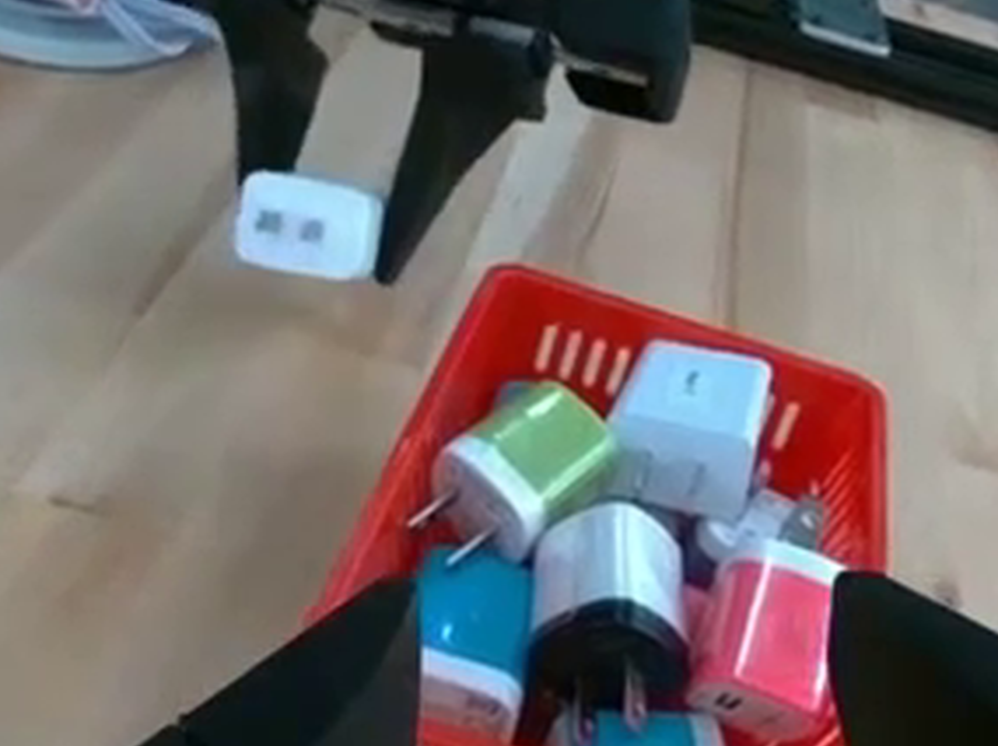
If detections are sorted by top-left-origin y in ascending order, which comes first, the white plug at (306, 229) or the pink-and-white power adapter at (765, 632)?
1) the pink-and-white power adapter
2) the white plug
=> 2
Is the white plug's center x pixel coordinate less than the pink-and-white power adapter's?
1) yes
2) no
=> 1
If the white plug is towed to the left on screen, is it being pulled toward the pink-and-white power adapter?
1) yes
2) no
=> 2
